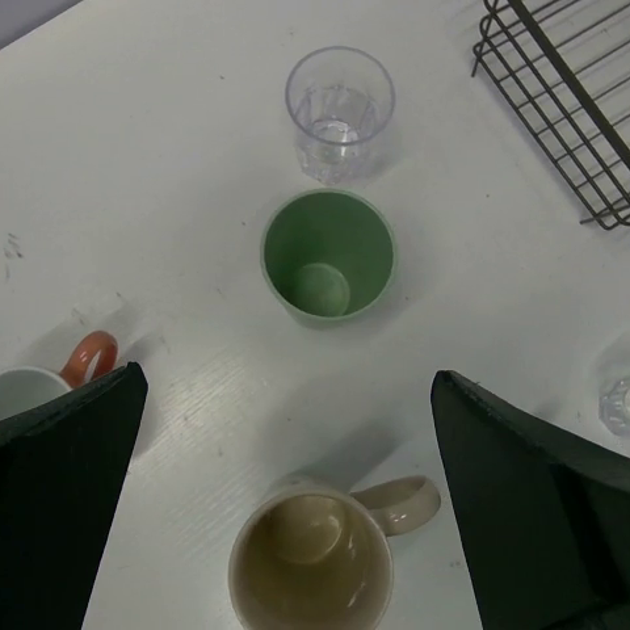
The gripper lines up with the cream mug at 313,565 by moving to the right.
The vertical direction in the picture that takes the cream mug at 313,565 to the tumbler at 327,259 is up.
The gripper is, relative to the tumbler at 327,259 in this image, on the left.
